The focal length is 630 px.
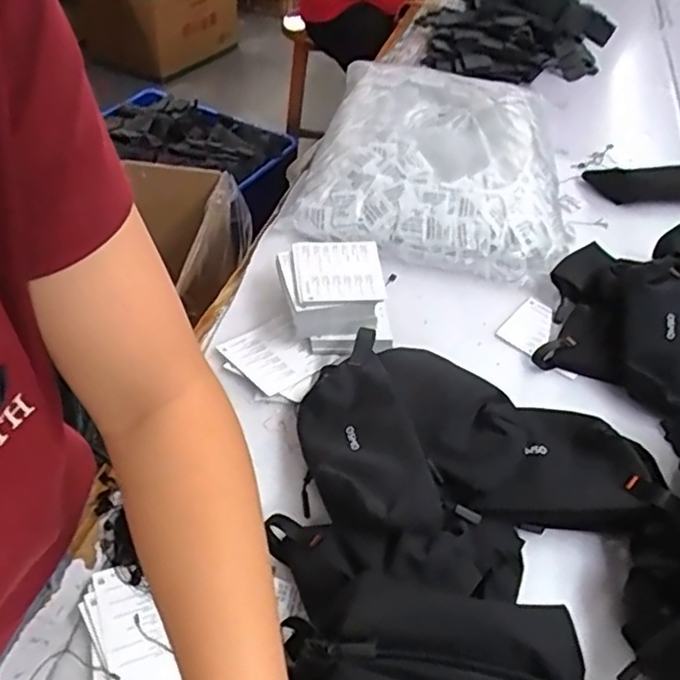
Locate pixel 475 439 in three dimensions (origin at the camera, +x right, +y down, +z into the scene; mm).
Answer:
(118, 86, 548)

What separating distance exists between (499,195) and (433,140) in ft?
0.444

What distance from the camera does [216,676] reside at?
0.300m

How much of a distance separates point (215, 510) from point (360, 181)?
586mm

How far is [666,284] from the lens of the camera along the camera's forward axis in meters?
0.739

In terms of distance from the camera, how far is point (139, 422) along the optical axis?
31.5cm

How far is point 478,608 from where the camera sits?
1.399 ft

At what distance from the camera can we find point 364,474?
529 millimetres

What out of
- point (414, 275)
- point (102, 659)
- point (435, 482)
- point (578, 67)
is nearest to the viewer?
point (102, 659)

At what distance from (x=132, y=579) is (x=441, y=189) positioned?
0.565 metres

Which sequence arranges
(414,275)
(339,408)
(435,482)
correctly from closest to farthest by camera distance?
1. (435,482)
2. (339,408)
3. (414,275)

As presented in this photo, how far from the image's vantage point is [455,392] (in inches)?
23.20

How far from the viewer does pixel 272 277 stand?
29.60 inches

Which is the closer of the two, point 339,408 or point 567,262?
point 339,408

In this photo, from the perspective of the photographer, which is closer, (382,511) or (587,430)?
(382,511)

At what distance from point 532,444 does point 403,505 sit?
145 mm

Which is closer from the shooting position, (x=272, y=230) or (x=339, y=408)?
(x=339, y=408)

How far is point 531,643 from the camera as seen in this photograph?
416 millimetres

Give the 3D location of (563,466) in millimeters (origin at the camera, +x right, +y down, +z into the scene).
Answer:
(199, 113, 561)

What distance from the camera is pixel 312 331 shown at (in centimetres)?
68.5

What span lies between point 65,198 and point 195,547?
175 mm

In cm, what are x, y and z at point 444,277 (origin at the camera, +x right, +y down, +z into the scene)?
(13.0, -7.8, 78.4)
